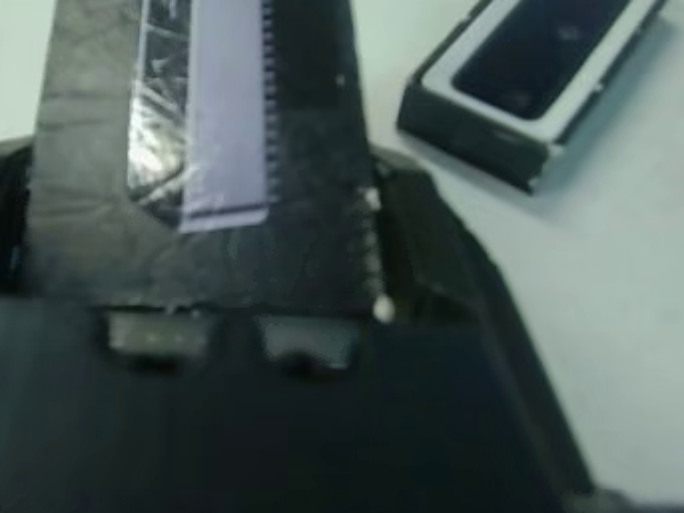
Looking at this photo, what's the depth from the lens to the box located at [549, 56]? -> Its depth is about 8.6 in.
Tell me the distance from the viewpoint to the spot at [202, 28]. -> I'd say 3.9 in.
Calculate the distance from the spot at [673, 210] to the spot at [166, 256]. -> Just about 7.5 in.
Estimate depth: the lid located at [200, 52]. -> I'd estimate 3.8 in.
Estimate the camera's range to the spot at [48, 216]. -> I'd estimate 3.2 in.
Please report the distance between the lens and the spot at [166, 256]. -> I'd say 3.2 in.
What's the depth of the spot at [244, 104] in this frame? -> Estimated at 3.7 in.
